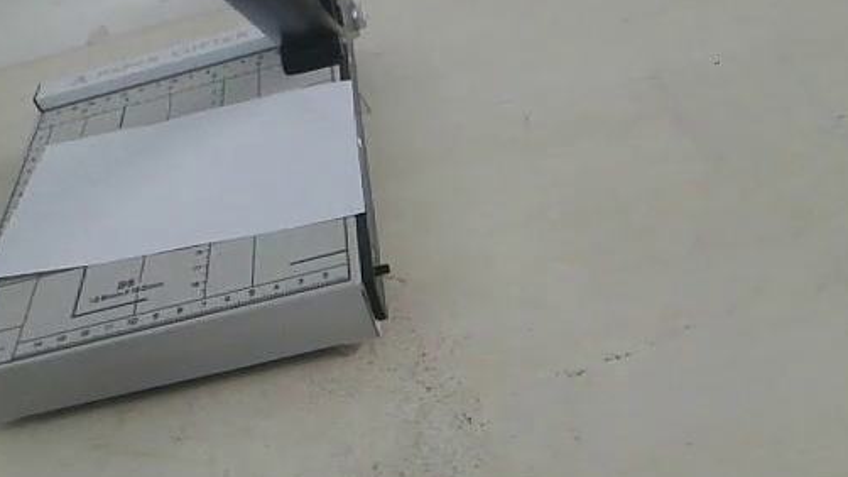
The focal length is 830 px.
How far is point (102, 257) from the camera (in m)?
0.369
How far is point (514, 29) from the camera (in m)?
0.486
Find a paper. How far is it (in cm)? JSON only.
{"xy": [267, 164], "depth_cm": 38.7}
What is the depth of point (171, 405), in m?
0.351
